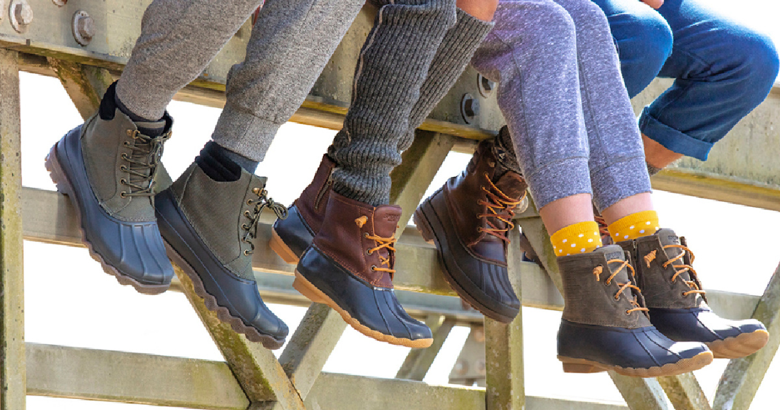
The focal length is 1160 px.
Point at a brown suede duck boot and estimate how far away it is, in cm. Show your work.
Pixel: (116, 192)
Edge pixels: (108, 87), (141, 292)
Size in pixels = √((141 − 108)² + (292 − 87)²) = 208 px
Physical size ≈ 31.9 cm
Depth = focal length × physical size ÷ size in pixels = 1160 × 31.9 ÷ 208 = 177.9 cm
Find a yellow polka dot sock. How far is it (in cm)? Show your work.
Pixel: (634, 226)
Edge pixels: (609, 233), (658, 219)
Size in pixels = √((658 − 609)² + (233 − 219)²) = 51 px
Physical size ≈ 8.6 cm
Depth = focal length × physical size ÷ size in pixels = 1160 × 8.6 ÷ 51 = 195.6 cm
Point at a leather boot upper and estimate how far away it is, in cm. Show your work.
Pixel: (485, 204)
Edge pixels: (483, 141), (485, 258)
Size in pixels = √((485 − 483)² + (258 − 141)²) = 117 px
Physical size ≈ 22.2 cm
Depth = focal length × physical size ÷ size in pixels = 1160 × 22.2 ÷ 117 = 220.1 cm
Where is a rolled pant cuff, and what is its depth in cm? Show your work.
Pixel: (673, 137)
Edge pixels: (639, 120), (706, 155)
Size in pixels = √((706 − 639)² + (155 − 120)²) = 76 px
Physical size ≈ 15.0 cm
Depth = focal length × physical size ÷ size in pixels = 1160 × 15.0 ÷ 76 = 228.9 cm
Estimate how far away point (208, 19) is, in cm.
170.7
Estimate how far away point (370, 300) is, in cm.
182.8
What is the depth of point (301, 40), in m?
1.737
